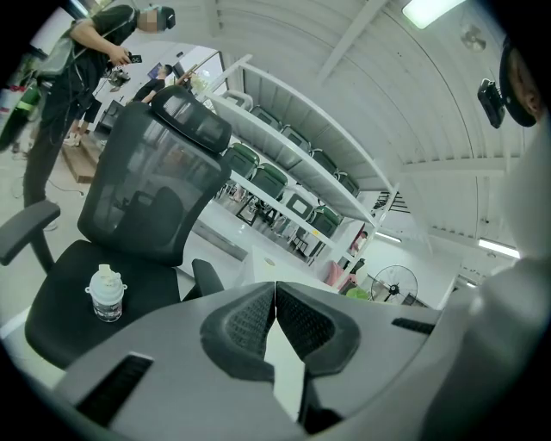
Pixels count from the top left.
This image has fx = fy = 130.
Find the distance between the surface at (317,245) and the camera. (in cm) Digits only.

389.1

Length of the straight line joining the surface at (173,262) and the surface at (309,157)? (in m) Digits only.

1.119

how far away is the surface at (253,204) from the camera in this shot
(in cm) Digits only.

405.4

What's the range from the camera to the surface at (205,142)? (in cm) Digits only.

47.9

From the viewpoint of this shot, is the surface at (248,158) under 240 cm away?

Yes.

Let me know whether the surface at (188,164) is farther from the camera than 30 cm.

Yes.

